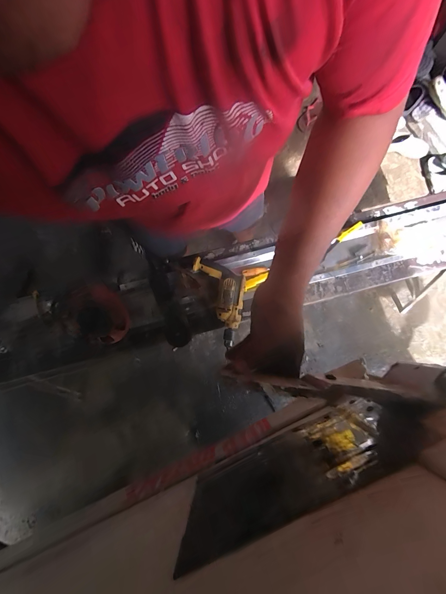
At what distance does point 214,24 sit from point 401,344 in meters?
1.500

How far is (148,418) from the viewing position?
1286 millimetres

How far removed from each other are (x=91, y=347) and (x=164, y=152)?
2.449 ft

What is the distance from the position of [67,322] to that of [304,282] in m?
0.754

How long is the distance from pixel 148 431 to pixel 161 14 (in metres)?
1.390

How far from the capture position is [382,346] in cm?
132.2

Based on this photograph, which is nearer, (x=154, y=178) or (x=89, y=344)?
(x=154, y=178)

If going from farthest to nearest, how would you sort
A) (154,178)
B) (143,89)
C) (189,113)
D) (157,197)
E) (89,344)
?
(89,344), (157,197), (154,178), (189,113), (143,89)

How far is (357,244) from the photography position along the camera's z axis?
93.2cm

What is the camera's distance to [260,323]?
36.9 cm

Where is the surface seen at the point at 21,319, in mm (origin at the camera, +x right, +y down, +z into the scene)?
(-708, 80, 955)

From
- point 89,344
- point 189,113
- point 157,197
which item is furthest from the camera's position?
point 89,344

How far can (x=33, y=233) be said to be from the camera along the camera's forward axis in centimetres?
141.5

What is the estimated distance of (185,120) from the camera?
223 mm

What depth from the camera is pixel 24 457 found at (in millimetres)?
1202

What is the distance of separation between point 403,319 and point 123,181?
149.5 centimetres

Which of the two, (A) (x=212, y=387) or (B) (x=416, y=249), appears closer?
(B) (x=416, y=249)

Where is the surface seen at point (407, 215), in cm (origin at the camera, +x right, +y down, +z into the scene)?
(63.4, -28.2, 93.6)

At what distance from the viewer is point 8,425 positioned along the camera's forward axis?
1238mm

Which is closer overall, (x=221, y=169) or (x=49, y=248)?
(x=221, y=169)

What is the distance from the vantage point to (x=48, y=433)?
1229 millimetres

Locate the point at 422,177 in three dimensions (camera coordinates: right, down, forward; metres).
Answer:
(1.076, -0.645, 1.466)

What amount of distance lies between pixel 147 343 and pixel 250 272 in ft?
1.379
